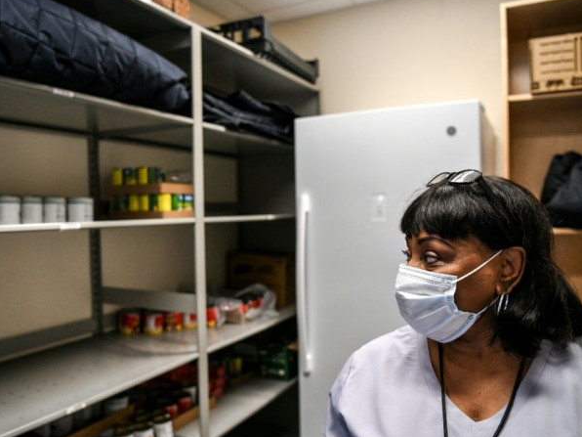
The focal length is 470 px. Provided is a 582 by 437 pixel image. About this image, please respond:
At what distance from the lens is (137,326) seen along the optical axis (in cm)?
220

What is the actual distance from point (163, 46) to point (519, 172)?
187cm

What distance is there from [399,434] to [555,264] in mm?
557

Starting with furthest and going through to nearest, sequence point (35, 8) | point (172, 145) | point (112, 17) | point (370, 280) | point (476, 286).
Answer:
point (172, 145) > point (370, 280) > point (112, 17) > point (35, 8) > point (476, 286)

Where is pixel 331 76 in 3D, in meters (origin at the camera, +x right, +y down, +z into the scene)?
(0.26, -0.90, 3.00)

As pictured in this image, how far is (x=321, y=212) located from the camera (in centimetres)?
232

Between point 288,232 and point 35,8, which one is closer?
point 35,8

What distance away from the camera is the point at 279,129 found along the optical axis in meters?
2.60

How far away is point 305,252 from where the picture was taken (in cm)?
236

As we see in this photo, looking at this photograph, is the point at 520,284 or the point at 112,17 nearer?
the point at 520,284

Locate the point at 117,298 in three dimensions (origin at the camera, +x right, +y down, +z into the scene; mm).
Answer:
(-788, 364, 2100)

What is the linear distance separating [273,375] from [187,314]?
706mm

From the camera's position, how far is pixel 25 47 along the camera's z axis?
48.8 inches

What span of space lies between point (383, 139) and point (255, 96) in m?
1.16

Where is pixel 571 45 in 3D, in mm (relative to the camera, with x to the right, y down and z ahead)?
(1166, -718, 1988)

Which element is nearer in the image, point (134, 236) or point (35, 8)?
point (35, 8)

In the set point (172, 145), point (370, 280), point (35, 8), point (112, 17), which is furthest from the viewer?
point (172, 145)

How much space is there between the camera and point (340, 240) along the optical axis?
2.27m

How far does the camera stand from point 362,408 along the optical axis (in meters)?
1.12

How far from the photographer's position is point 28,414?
135cm

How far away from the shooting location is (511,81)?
2.52m

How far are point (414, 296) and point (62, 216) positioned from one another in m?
1.15

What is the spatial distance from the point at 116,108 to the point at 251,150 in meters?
1.36
